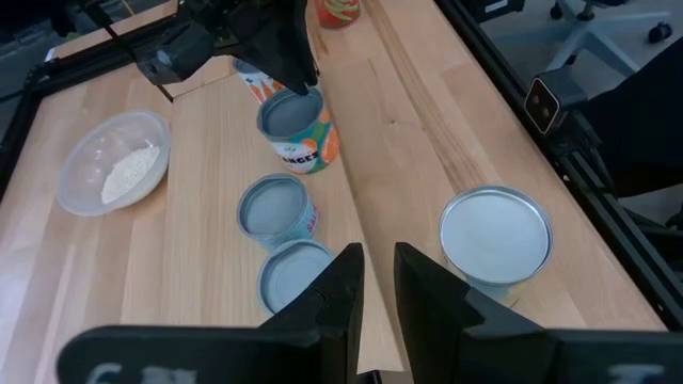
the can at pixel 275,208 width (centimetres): 7
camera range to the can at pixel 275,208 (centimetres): 30
